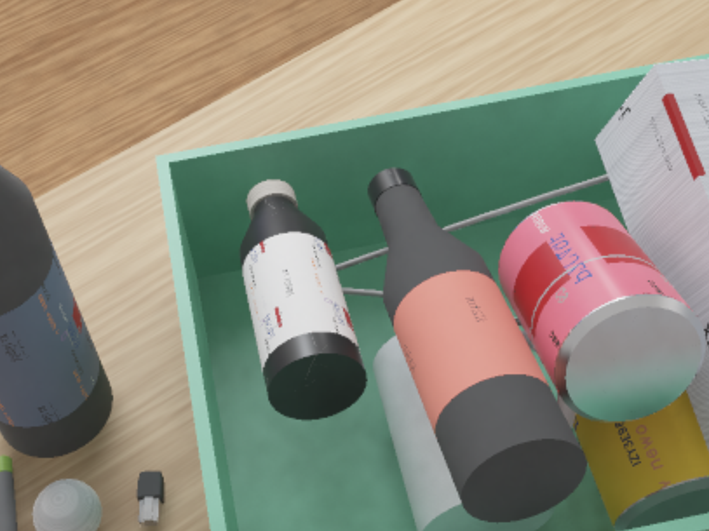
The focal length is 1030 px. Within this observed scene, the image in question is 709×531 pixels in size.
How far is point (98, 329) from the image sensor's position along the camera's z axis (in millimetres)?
700

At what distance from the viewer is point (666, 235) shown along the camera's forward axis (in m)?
0.56

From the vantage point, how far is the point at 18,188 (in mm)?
514

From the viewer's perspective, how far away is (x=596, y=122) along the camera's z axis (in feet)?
2.26

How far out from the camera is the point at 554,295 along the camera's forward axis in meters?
0.52

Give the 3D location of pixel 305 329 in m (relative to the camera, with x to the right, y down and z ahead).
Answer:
(-0.025, 0.033, 0.523)

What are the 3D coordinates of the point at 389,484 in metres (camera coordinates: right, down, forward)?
(0.021, 0.132, 0.621)

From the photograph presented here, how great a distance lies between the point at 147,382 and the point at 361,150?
0.21 metres

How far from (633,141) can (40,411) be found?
1.216 feet

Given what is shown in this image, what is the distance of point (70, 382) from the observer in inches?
23.51

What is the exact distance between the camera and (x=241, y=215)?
68.1cm

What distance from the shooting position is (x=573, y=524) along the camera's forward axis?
0.60 metres

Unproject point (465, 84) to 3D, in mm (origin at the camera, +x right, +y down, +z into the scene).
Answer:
(89, -144, 839)

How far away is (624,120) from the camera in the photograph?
1.916ft
